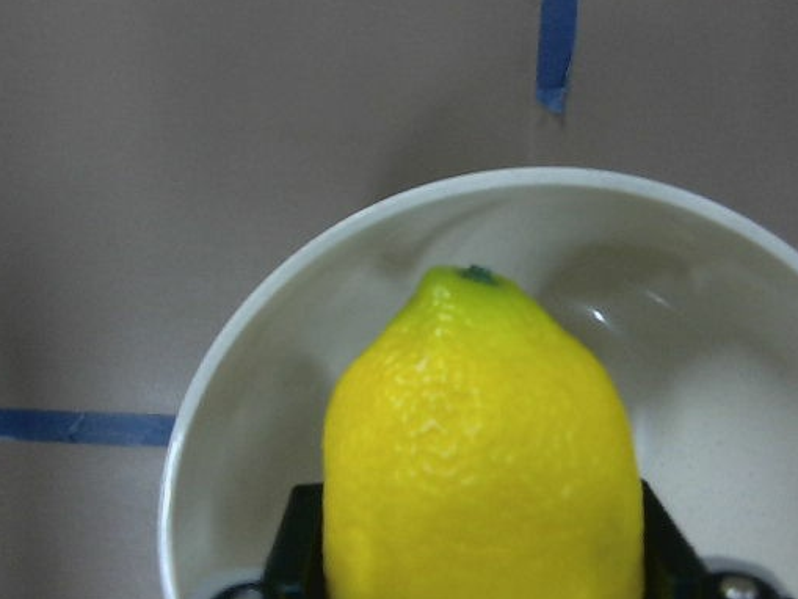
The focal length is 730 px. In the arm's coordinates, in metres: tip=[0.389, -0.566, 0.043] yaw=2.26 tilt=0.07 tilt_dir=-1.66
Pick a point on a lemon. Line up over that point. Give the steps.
Lemon: pixel (482, 483)
Where the gripper would land: (467, 518)
Error right in the image ≈ 0.003 m
Error up in the image ≈ 0.017 m
Image right, in the arm's axes = (cos(yaw), sin(yaw)) = (cos(2.26), sin(2.26)) = (-0.636, 0.772)
Image up, in the arm's axes = (-sin(yaw), cos(yaw)) = (-0.772, -0.636)
Move = error right · image right + error up · image up = 0.003 · (-0.636, 0.772) + 0.017 · (-0.772, -0.636) = (-0.015, -0.008) m
Goal = tip + move = (0.389, -0.566) + (-0.015, -0.008) = (0.374, -0.574) m
Length of the move = √((-0.015)² + (-0.008)²) = 0.017 m
Already lined up (within 0.02 m)? 0.017 < 0.02, so yes
